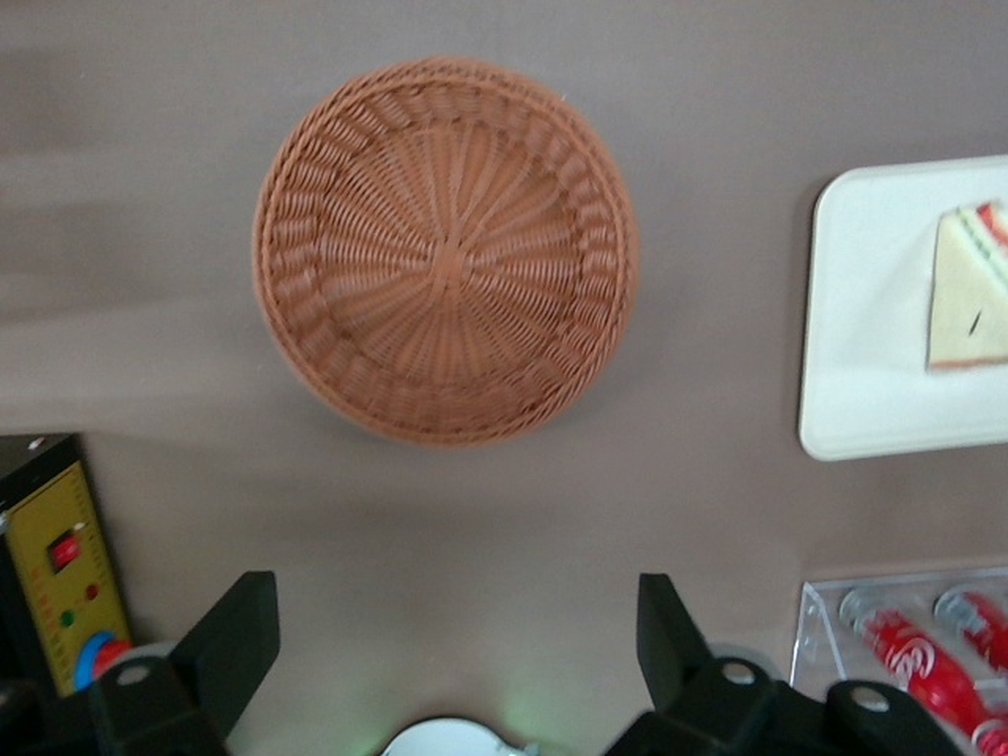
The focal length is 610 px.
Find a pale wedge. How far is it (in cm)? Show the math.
Location: (966, 292)
Opposite edges: (967, 207), (967, 367)
Apparent size = 367 - 207 = 160 px
Real size ~ 14.2 cm
Depth = focal length * real size / apparent size = 610 * 14.2 / 160 = 54.1 cm
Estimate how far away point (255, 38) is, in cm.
45.7
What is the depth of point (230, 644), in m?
0.123
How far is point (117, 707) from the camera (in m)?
0.097
